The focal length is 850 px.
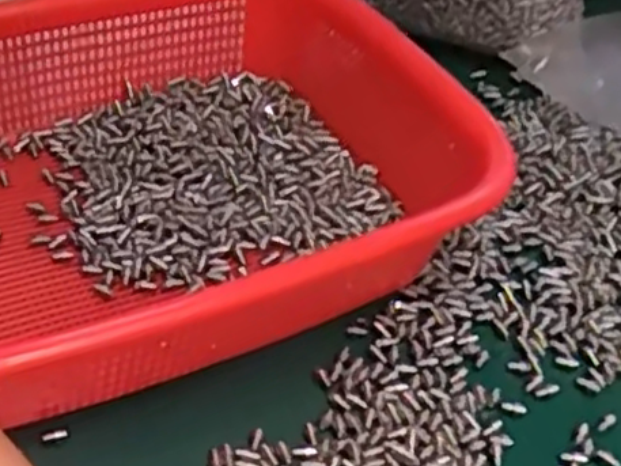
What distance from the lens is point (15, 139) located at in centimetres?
44.3

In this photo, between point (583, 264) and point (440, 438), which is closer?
point (440, 438)

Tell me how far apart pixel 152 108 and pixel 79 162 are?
2.09 inches

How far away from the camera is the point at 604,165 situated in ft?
1.594

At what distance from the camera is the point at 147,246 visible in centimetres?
39.6

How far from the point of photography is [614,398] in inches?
15.43

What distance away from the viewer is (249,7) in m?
0.476

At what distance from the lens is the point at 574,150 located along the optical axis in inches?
19.58

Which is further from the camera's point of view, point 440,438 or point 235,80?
point 235,80

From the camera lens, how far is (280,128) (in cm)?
46.9

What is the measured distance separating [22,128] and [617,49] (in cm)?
37.5

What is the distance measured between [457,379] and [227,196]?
14.1 cm

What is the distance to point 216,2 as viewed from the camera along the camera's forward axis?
462 millimetres

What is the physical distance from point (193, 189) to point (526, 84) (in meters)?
0.234

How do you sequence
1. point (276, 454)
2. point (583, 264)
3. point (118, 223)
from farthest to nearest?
point (583, 264), point (118, 223), point (276, 454)

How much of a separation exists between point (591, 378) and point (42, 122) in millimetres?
298

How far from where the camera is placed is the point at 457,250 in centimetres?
43.7

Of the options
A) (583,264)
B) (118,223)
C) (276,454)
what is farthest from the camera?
(583,264)

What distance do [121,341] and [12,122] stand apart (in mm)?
204

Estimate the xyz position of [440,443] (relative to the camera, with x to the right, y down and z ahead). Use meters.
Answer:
(0.052, 0.085, 0.354)

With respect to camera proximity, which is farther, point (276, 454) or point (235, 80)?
point (235, 80)

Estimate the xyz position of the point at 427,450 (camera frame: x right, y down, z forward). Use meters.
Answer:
(0.046, 0.087, 0.351)

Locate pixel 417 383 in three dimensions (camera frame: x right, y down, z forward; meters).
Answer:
(0.045, 0.065, 0.375)
